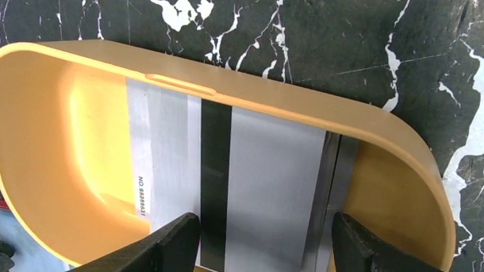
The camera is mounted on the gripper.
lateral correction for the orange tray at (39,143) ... Left
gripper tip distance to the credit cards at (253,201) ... 1.5 cm
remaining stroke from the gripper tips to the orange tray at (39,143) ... 4.1 cm
